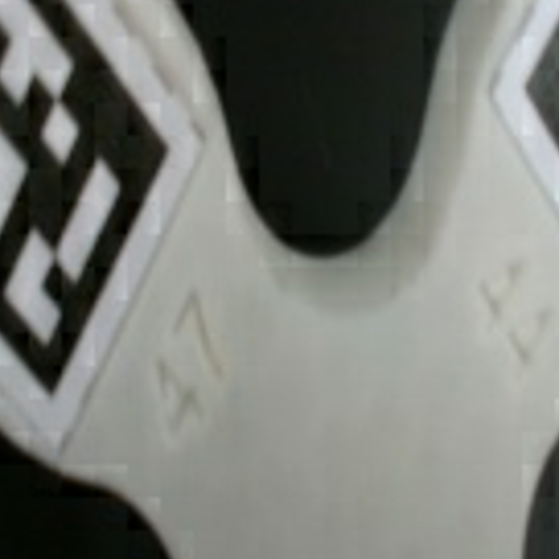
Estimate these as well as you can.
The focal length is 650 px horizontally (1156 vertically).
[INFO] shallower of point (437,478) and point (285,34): point (437,478)
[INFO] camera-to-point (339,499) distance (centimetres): 7.3
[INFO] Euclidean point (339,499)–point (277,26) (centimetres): 6.9
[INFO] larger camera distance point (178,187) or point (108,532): point (108,532)
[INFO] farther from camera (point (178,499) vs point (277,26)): point (277,26)
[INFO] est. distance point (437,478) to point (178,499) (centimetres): 2.9
